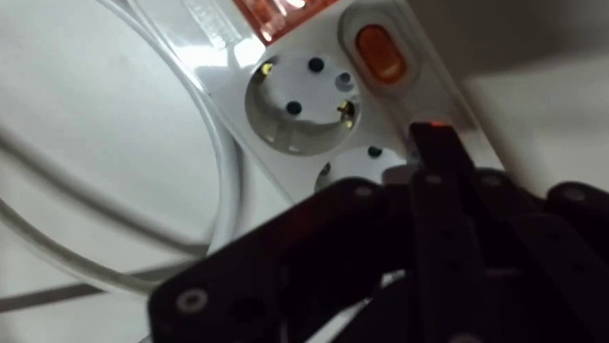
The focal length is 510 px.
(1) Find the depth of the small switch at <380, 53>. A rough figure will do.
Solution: From where the picture was taken, the small switch at <380, 53> is about 17cm away.
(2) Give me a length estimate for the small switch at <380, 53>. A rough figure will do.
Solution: Judging from the image, the small switch at <380, 53> is about 2cm long.
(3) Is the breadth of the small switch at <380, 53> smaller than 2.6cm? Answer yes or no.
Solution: yes
